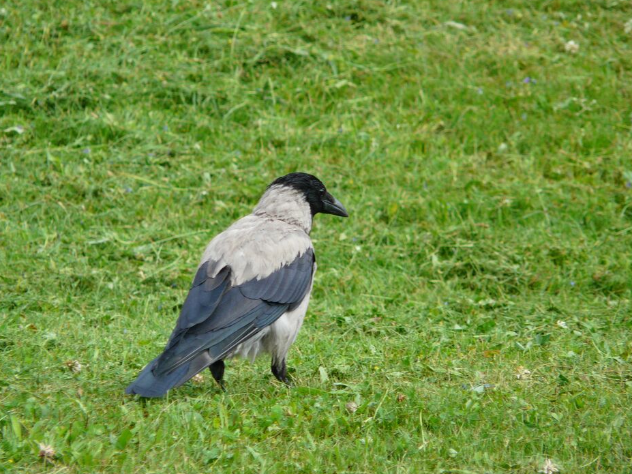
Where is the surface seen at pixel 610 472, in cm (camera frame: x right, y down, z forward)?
(134, 107, 774)

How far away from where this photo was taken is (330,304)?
45.0 ft

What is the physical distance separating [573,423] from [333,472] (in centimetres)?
159

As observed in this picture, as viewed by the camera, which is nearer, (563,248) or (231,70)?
(563,248)

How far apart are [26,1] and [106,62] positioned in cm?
191

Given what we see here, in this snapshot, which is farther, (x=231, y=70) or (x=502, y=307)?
(x=231, y=70)

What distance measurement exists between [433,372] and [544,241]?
473cm

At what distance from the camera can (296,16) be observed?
20.7m

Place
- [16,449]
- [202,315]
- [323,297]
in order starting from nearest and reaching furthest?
[16,449] < [202,315] < [323,297]

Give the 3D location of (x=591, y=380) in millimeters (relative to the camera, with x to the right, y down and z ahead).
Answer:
(1613, 838, 9947)

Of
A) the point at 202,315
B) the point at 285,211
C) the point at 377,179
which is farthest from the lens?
the point at 377,179

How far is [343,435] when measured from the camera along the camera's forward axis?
8.50 m

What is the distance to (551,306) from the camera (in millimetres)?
13080

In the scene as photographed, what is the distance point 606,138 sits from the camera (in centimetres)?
1774

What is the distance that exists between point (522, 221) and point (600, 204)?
0.86m

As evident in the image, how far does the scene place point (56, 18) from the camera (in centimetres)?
1948

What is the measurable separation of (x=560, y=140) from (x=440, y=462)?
406 inches

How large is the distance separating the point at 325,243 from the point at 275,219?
11.9ft

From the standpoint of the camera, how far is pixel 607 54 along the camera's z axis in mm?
20317

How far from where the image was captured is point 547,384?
986 cm

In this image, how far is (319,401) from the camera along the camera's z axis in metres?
9.21

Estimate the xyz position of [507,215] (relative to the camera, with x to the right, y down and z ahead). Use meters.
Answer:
(1.78, -0.20, 15.80)

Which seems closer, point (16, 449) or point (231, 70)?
point (16, 449)
